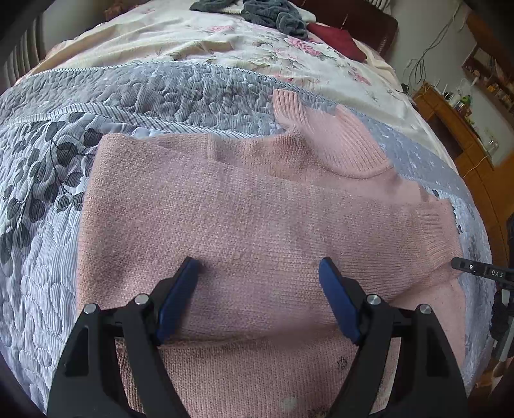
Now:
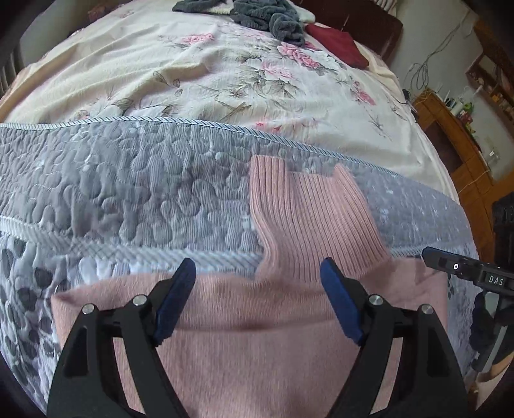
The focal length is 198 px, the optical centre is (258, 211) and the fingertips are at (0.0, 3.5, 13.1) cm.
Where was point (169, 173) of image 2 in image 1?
[217, 86]
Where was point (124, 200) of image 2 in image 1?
[183, 95]
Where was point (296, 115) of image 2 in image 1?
[303, 75]
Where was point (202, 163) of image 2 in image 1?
[240, 86]
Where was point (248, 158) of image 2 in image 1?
[271, 92]
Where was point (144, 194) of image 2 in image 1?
[198, 95]
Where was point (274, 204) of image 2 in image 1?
[292, 116]
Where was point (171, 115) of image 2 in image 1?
[213, 63]
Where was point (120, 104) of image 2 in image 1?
[172, 54]
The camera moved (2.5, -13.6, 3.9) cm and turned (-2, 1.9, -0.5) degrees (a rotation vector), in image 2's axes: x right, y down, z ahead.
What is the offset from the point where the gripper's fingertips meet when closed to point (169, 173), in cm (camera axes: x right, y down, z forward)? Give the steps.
Same point in image 1: (217, 86)
Lens distortion: too large to triangulate
Depth by eye: about 17.4 cm
Right of the camera: about -8.5 cm
Down from the camera: about -3.6 cm
Offset = (right, down, depth) - fingertips = (-8.5, -3.6, 17.4) - (0.0, 3.5, 13.1) = (-8.5, -7.1, 4.3) cm
Between the fingers? no
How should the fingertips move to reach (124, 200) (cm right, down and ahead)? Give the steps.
Same point in image 1: (183, 95)
Lens distortion: too large to triangulate
Depth by eye: about 14.9 cm
Right of the camera: about -12.1 cm
Down from the camera: about -1.0 cm
Offset = (right, down, depth) - fingertips = (-12.1, -1.0, 14.9) - (0.0, 3.5, 13.1) = (-12.1, -4.5, 1.8) cm
Between the fingers? no
